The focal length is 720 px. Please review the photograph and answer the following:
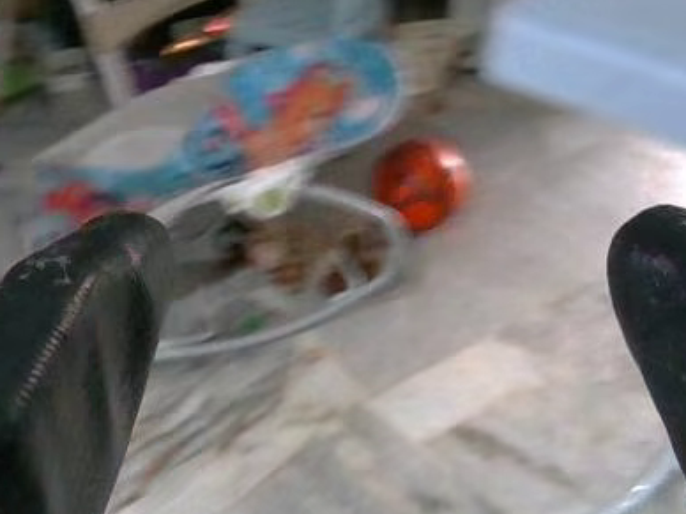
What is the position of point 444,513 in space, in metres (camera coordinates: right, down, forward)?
(0.135, 0.340, 0.973)

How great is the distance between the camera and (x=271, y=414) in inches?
42.82

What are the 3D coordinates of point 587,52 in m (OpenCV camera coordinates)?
(0.162, -0.135, 0.466)

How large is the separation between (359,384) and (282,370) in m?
0.125

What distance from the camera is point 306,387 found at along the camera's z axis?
112.2 cm

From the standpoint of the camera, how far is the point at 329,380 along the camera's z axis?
1.135 meters

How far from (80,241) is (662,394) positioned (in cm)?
7.3

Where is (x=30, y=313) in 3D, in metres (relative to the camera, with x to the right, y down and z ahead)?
(-0.030, 0.005, 0.069)

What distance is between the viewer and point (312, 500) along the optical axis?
98.4 cm

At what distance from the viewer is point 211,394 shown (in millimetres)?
1112

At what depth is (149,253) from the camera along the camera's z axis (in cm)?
9.2

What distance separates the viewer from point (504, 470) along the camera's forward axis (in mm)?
1021

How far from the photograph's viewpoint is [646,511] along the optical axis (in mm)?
974

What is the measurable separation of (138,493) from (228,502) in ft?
0.406

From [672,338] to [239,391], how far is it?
3.509 ft

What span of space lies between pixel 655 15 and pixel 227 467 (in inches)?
31.56

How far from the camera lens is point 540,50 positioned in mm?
497
